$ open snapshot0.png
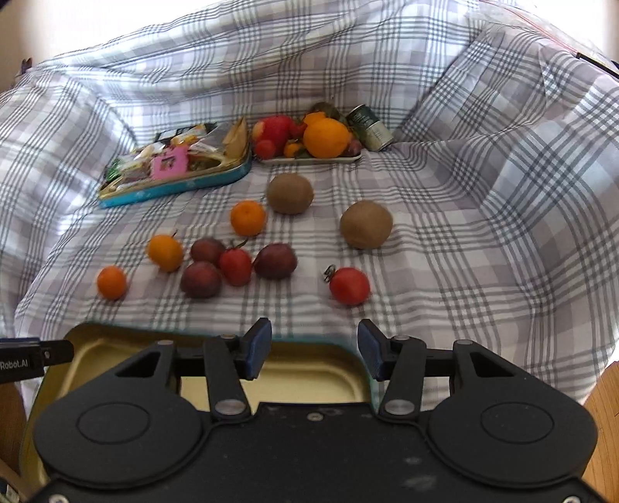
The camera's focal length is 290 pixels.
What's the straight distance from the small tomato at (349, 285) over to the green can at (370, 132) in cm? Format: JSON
{"result_cm": 37.5}
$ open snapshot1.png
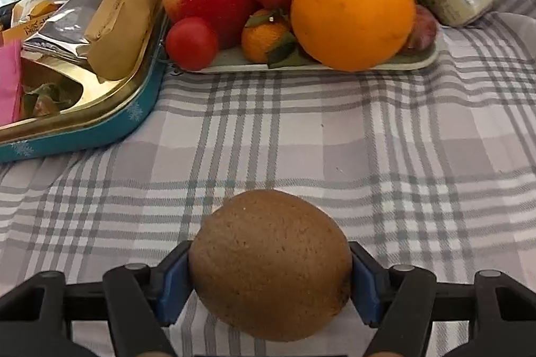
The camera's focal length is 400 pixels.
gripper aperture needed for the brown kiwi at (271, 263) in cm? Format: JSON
{"result_cm": 5.1}
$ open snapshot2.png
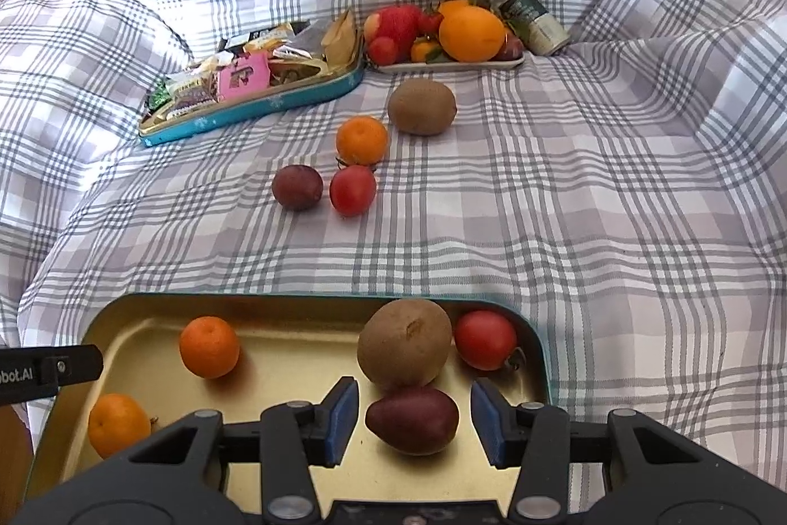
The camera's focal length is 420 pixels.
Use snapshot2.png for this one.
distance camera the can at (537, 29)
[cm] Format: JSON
{"result_cm": 46.2}
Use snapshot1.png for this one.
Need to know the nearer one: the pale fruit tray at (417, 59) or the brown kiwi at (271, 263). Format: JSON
{"result": "brown kiwi"}
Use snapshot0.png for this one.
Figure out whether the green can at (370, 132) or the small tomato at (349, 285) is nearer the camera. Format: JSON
{"result": "small tomato"}
